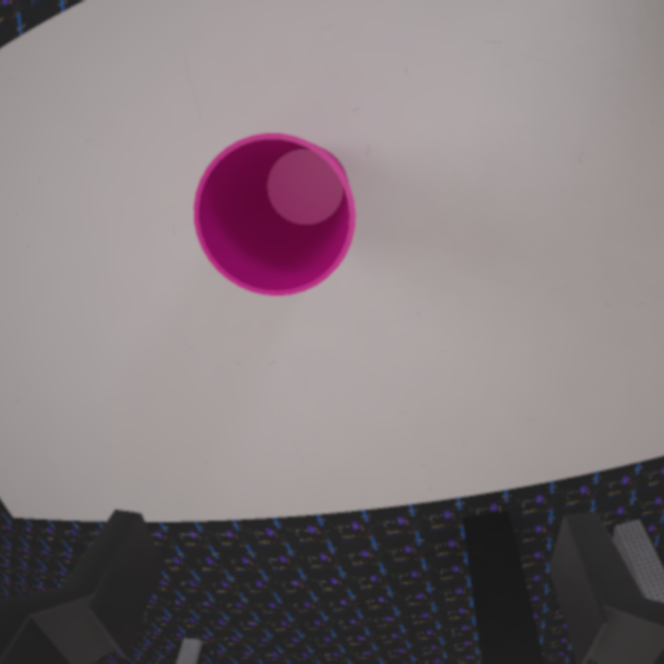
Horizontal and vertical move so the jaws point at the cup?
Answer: Left by 7.2 cm, up by 1.9 cm
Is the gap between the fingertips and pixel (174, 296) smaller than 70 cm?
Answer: Yes
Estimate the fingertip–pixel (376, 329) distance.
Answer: About 29.1 cm
